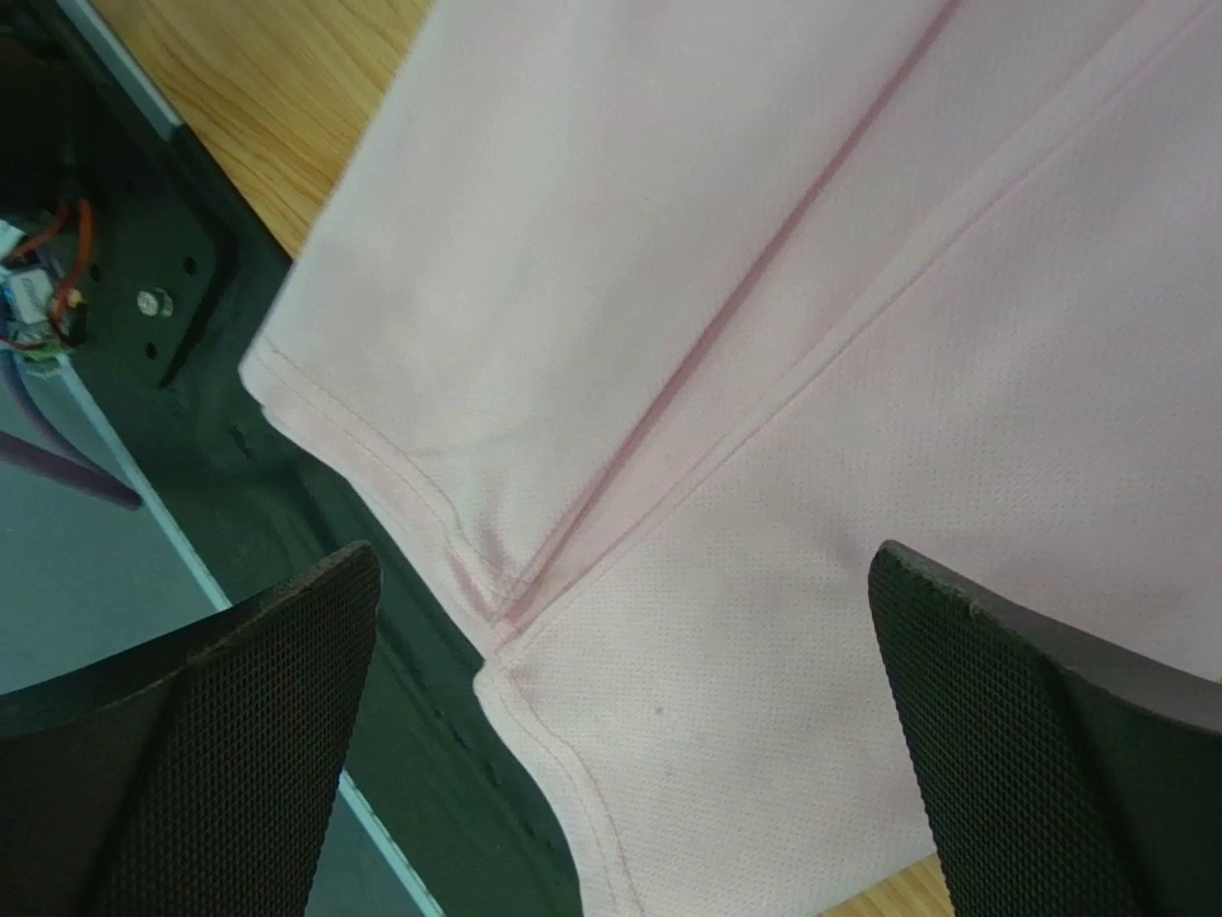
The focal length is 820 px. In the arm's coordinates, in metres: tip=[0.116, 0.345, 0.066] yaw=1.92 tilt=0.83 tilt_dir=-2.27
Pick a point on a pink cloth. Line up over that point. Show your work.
Pink cloth: pixel (787, 282)
Spot straight below the gripper: (746, 488)
Error right in the picture ≈ 0.009 m
Error up in the picture ≈ 0.049 m
Picture right, in the arm's axes = (cos(yaw), sin(yaw)) = (cos(1.92), sin(1.92)) = (-0.342, 0.940)
Picture up, in the arm's axes = (-sin(yaw), cos(yaw)) = (-0.940, -0.342)
Move = error right × picture right + error up × picture up = 0.009 × (-0.342, 0.940) + 0.049 × (-0.940, -0.342) = (-0.049, -0.008) m
Target = tip + move = (0.116, 0.345) + (-0.049, -0.008) = (0.067, 0.337) m
Distance to move = √((-0.049)² + (-0.008)²) = 0.050 m
Lined up to begin with (within 0.02 m)? 0.050 ≥ 0.02, so no
